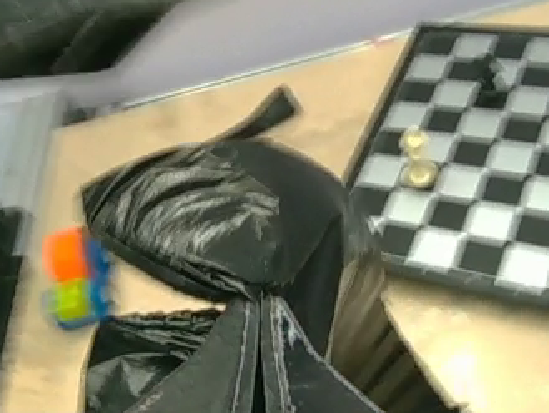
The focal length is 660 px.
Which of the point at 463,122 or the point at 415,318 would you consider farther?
the point at 463,122

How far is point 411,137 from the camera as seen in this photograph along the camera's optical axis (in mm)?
558

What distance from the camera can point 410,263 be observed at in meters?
0.536

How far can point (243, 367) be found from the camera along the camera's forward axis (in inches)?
3.89

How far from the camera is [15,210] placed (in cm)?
73.6

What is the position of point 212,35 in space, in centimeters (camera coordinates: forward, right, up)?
(80.3, -7.6, 20.7)

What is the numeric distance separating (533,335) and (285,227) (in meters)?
0.395

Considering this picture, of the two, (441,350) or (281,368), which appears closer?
(281,368)

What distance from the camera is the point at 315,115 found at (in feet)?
2.317

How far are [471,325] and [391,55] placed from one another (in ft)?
1.132

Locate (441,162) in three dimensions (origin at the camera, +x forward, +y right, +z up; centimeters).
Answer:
(59.3, 15.0, 3.9)

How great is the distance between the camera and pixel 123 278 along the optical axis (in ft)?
2.092

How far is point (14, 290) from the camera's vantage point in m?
0.662

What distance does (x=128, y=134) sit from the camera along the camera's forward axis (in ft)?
2.559

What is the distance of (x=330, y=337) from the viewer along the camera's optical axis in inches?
6.51

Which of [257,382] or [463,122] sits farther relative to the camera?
[463,122]

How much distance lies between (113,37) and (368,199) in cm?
40.1

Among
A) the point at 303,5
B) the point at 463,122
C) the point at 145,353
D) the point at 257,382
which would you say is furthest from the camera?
the point at 303,5

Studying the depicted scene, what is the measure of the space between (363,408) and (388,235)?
48.1cm

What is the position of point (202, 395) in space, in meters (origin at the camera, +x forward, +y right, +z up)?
(0.087, -0.010, -0.025)

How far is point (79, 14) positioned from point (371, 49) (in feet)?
1.931

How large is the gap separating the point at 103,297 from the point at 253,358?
526 mm

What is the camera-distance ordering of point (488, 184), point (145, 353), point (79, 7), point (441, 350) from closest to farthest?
point (145, 353) < point (79, 7) < point (441, 350) < point (488, 184)
